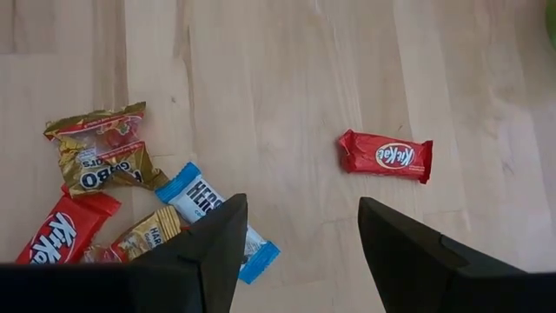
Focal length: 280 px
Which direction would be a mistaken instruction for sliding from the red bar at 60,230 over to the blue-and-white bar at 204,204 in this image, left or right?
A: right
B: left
B
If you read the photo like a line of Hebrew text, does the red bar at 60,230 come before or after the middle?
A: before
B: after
B
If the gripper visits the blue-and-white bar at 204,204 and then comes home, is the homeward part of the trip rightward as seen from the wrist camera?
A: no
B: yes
B
